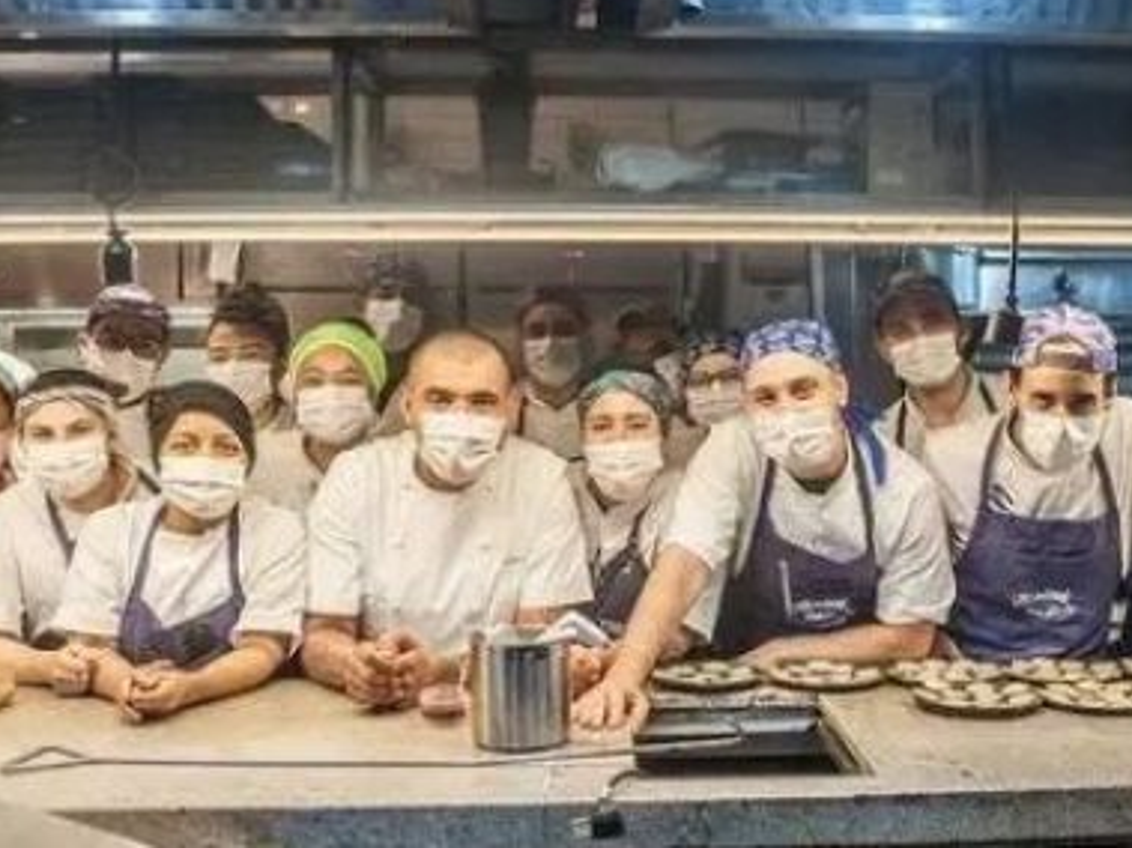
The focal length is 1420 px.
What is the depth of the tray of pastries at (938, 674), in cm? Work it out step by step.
Edge pixels: (887, 674), (1003, 668)
True size: about 24.4 cm
Apparent size = sqrt((1003 - 887)^2 + (674 - 668)^2) = 116 px
Depth = focal length * true size / apparent size = 1420 * 24.4 / 116 = 298.7 cm
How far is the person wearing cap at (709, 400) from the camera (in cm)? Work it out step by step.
Edge pixels: (702, 336), (683, 467)
True size: about 36.3 cm
Apparent size = sqrt((702 - 683)^2 + (467 - 336)^2) = 132 px
Depth = focal length * true size / apparent size = 1420 * 36.3 / 132 = 390.5 cm
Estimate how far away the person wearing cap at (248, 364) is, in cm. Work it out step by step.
Edge pixels: (270, 292), (256, 426)
True size: about 34.6 cm
Apparent size = sqrt((270 - 256)^2 + (426 - 292)^2) = 135 px
Depth = focal length * true size / apparent size = 1420 * 34.6 / 135 = 363.9 cm
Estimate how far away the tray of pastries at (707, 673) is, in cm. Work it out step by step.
Edge pixels: (651, 675), (763, 676)
True size: about 23.0 cm
Apparent size = sqrt((763 - 651)^2 + (676 - 675)^2) = 112 px
Depth = focal length * true size / apparent size = 1420 * 23.0 / 112 = 291.6 cm
